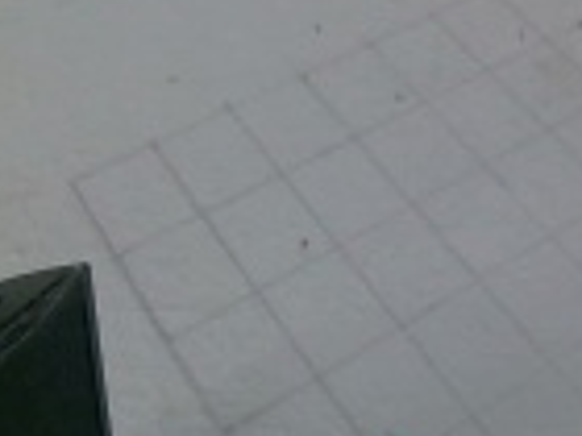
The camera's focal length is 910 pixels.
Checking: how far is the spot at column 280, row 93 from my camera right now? about 22.1 centimetres
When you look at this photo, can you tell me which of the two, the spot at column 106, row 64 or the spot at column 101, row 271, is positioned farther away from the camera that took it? the spot at column 106, row 64
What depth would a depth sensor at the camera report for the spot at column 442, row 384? about 17.1 centimetres
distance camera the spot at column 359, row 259 about 19.1 centimetres
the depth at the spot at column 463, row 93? about 21.8 centimetres
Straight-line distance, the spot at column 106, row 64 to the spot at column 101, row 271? about 6.1 centimetres
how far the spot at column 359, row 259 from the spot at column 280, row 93 about 5.2 centimetres
